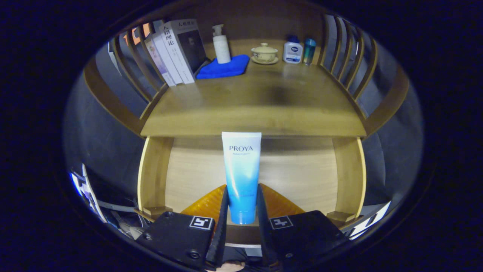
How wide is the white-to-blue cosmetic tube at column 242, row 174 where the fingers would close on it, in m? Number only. 0.032
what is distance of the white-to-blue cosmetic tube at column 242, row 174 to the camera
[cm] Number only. 11.1
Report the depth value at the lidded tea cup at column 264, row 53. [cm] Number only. 26.4
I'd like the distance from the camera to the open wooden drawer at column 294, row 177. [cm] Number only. 26.2
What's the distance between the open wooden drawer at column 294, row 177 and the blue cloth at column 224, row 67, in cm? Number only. 38.9
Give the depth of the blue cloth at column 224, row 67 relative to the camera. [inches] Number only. 11.5
